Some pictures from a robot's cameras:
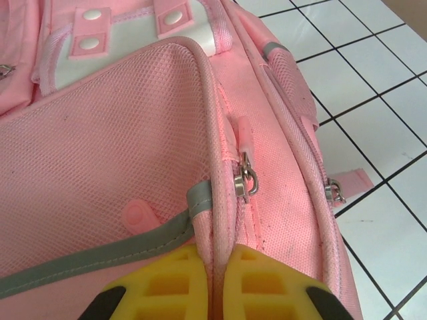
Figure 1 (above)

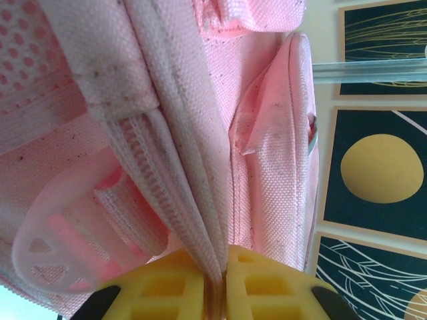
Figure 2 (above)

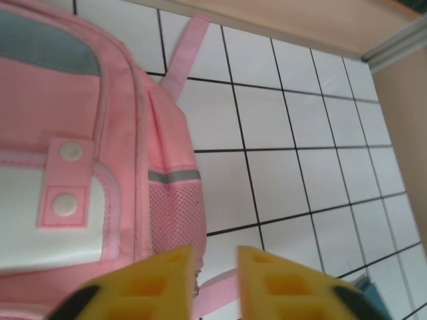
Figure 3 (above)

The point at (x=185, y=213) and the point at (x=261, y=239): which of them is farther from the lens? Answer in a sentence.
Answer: Between the point at (x=185, y=213) and the point at (x=261, y=239), the object deeper in the scene is the point at (x=261, y=239).
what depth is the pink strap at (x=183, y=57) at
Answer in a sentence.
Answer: The camera sees the pink strap at (x=183, y=57) at a depth of 35.0 centimetres.
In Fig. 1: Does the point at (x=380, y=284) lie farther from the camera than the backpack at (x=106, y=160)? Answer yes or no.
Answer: yes
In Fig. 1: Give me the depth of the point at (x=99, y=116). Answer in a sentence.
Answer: The depth of the point at (x=99, y=116) is 14.5 centimetres.
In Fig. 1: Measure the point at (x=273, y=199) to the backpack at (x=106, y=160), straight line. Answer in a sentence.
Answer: The segment joining the point at (x=273, y=199) and the backpack at (x=106, y=160) has a length of 9.0 centimetres.
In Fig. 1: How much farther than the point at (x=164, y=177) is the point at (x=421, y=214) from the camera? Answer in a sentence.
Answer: The point at (x=421, y=214) is farther from the camera than the point at (x=164, y=177) by 18.2 centimetres.
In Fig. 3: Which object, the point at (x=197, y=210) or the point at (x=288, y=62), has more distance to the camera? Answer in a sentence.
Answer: Seen from the camera, of the point at (x=197, y=210) and the point at (x=288, y=62) the further one is the point at (x=288, y=62).
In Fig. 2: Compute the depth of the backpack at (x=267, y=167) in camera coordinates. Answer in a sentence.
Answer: The z-distance from the camera to the backpack at (x=267, y=167) is 12.3 centimetres.
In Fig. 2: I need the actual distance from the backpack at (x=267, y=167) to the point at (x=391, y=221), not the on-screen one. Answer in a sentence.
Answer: A straight line from the backpack at (x=267, y=167) to the point at (x=391, y=221) would be 68.4 centimetres long.
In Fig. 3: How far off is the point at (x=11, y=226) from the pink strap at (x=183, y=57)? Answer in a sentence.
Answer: The distance of the pink strap at (x=183, y=57) from the point at (x=11, y=226) is about 28.2 centimetres.
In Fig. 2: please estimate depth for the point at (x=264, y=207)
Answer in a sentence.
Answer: The camera is separated from the point at (x=264, y=207) by 12.2 centimetres.
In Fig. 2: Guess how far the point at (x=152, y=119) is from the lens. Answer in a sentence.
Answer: As far as I can tell, the point at (x=152, y=119) is 6.0 centimetres from the camera.
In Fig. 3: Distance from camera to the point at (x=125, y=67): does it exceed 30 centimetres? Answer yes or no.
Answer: no
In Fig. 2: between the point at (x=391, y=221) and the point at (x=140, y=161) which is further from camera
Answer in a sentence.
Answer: Of the point at (x=391, y=221) and the point at (x=140, y=161), the one with the larger depth is the point at (x=391, y=221).
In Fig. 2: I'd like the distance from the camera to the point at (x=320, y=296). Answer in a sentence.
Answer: The point at (x=320, y=296) lies at roughly 6.0 centimetres from the camera.
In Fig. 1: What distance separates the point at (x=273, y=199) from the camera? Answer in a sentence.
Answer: Seen from the camera, the point at (x=273, y=199) lies at a depth of 10.5 centimetres.
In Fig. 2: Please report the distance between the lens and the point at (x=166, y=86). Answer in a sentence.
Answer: From the lens, the point at (x=166, y=86) is about 6.1 centimetres away.
